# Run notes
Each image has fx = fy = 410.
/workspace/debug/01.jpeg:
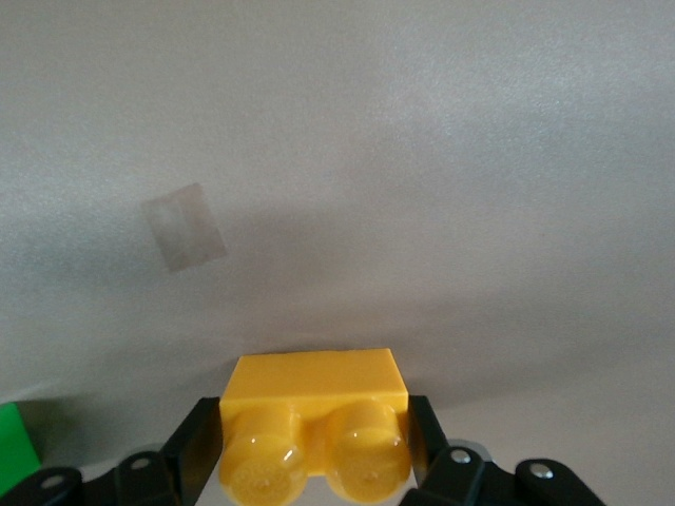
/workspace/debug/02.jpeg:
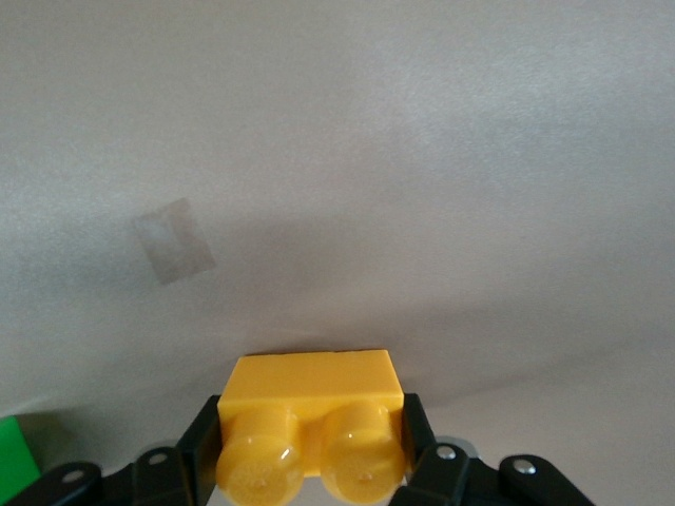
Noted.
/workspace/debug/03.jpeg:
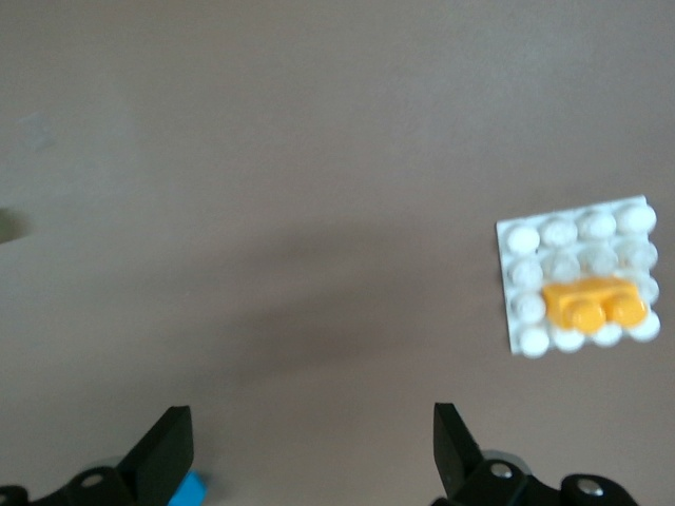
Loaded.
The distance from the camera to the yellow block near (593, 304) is 32 cm.
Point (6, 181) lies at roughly 39 cm from the camera.
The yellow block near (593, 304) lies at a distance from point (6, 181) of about 54 cm.
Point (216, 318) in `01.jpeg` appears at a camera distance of 17 cm.
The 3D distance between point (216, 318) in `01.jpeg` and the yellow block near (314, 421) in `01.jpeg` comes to 6 cm.
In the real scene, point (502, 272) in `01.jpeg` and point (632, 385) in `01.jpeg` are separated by 8 cm, point to point.
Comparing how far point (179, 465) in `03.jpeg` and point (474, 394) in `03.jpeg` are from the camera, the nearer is point (179, 465) in `03.jpeg`.
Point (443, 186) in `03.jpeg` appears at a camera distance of 36 cm.
